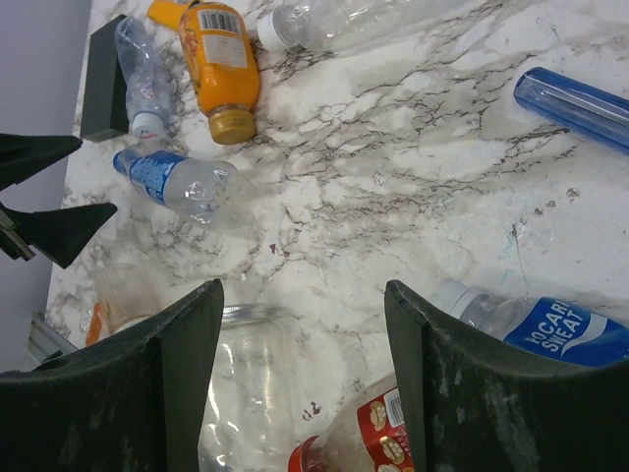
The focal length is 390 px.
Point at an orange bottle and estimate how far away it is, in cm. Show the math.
Position in the image: (210, 29)
Edge pixels: (190, 76), (249, 45)
Apparent span = √((249 - 190)² + (76 - 45)²) = 67 px
Real span ≈ 6.1 cm
Depth = focal length · real span / apparent span = 390 · 6.1 / 67 = 35.5 cm
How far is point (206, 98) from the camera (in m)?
0.342
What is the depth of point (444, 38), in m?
0.260
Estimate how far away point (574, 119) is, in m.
0.200
